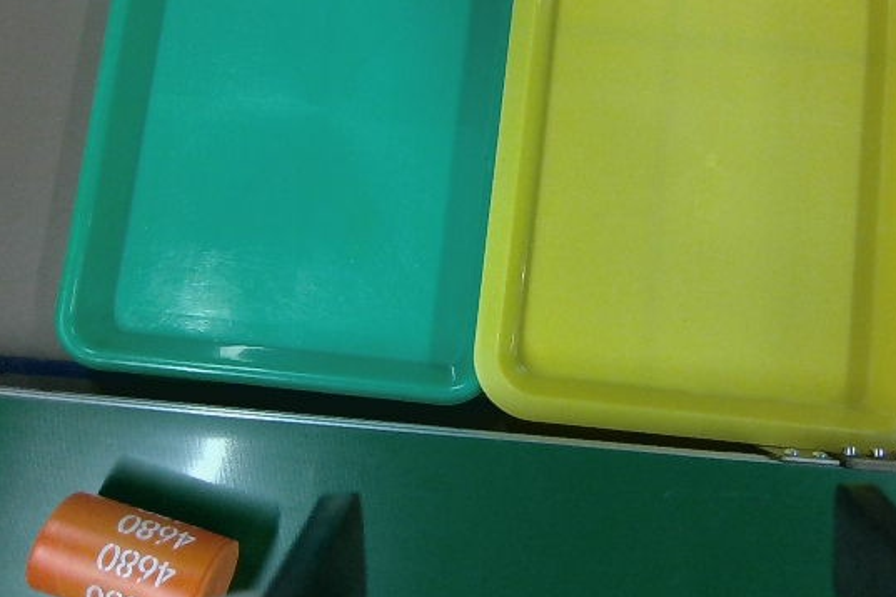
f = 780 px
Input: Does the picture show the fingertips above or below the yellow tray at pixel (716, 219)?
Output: The fingertips appear below the yellow tray at pixel (716, 219) in the picture.
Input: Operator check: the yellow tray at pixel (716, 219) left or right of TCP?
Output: From what I can see, right.
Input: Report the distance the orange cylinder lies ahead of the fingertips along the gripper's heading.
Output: Close to 18.6 cm.
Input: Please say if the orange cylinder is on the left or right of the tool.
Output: Easy: left.
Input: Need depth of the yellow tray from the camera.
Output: Approximately 47.6 cm.
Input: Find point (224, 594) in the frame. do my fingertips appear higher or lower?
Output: The fingertips are higher in the frame.
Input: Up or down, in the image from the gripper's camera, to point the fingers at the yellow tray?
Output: Up, toward the yellow tray.
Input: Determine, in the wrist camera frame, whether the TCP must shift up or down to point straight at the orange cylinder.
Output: Down, in its own frame.
